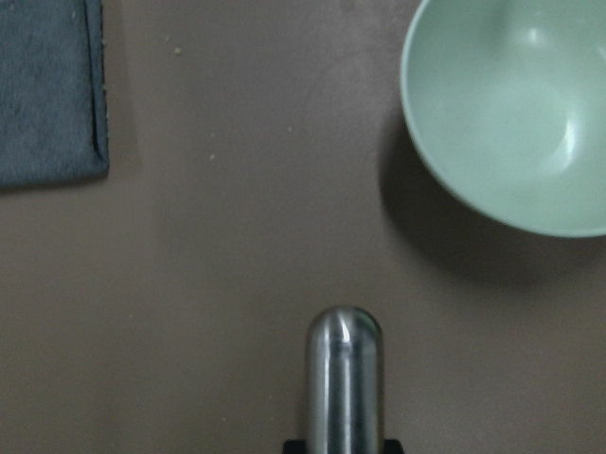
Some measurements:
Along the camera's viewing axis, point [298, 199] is 243 millimeters out.
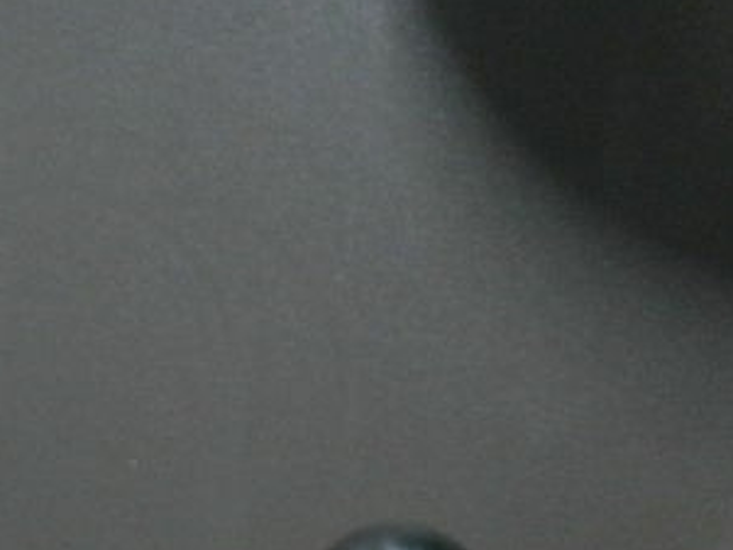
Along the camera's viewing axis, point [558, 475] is 168 millimeters out.
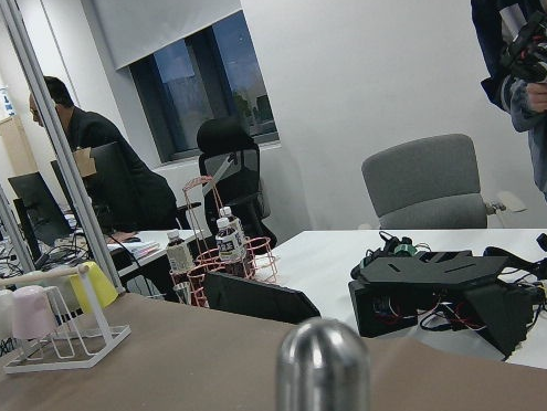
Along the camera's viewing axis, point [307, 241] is 1647 millimeters out.
